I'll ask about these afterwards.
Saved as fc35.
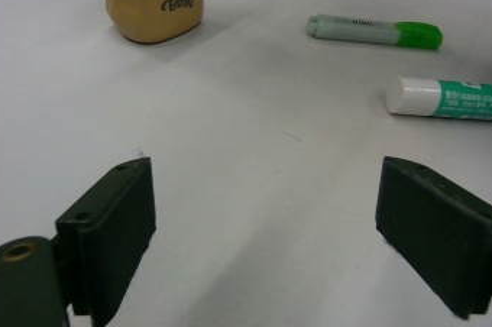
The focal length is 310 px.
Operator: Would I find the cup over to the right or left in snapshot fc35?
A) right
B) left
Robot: B)
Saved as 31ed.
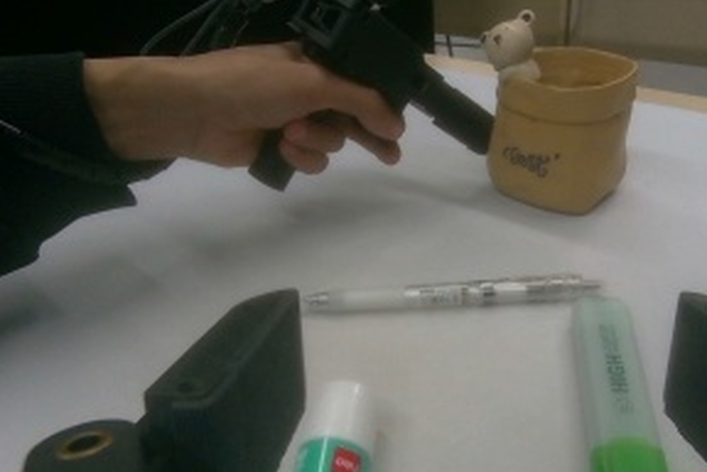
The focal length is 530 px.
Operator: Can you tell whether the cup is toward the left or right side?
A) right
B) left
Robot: A)
